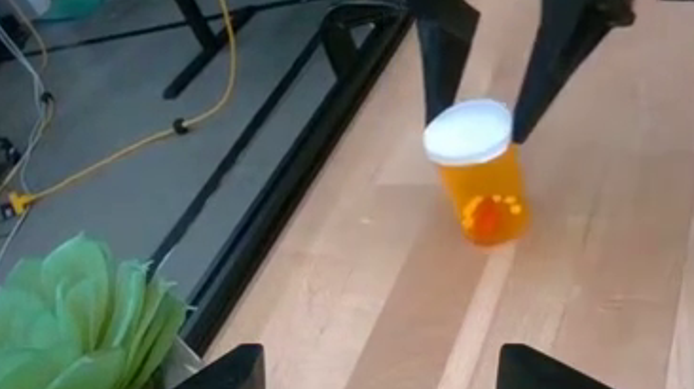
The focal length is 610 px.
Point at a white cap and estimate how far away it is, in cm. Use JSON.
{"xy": [469, 131], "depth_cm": 30.6}
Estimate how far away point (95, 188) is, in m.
2.74
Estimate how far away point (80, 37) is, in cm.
443.5
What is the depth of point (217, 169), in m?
2.45
